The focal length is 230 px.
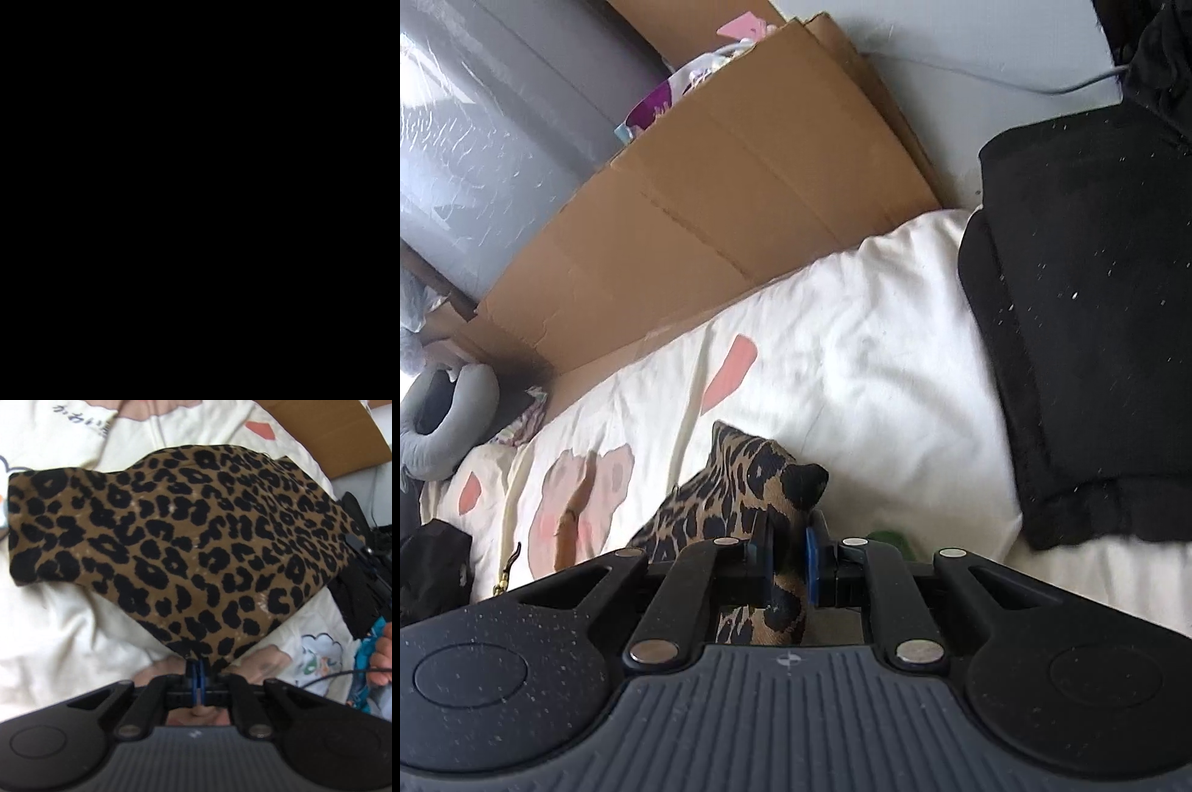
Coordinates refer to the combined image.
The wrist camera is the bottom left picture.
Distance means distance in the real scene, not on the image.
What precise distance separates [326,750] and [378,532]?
0.672 m

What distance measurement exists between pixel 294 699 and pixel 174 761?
0.195ft

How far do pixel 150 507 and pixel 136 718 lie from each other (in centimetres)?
14.7

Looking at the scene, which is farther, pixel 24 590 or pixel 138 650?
pixel 138 650

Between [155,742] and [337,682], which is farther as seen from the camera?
[337,682]

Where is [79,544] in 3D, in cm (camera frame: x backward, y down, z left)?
(-12.7, -3.4, 7.5)

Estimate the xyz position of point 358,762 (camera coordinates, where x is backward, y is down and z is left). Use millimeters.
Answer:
(-31, 40, -40)

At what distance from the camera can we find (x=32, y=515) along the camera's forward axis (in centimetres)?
11.2

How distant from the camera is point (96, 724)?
5.3 centimetres

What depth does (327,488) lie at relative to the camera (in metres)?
0.360

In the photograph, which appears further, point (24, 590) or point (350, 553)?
point (350, 553)

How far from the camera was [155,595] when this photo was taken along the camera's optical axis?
0.488 ft

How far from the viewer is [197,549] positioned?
0.172 metres

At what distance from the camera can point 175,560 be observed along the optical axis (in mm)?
163

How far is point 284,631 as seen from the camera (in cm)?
23.7

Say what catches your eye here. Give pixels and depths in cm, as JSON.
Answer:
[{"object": "cream bedspread", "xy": [32, 626], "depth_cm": 10.7}, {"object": "leopard-print garment", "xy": [185, 545], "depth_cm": 16.9}]

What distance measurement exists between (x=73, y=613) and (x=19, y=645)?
42 millimetres

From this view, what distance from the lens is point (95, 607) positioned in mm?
134
